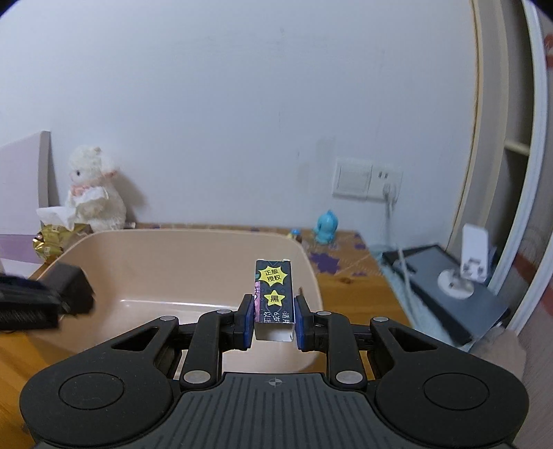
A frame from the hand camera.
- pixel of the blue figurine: x=325, y=229
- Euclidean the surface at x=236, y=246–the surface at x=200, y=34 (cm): 48
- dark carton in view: 1
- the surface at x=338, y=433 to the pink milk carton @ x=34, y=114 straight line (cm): Not in this picture
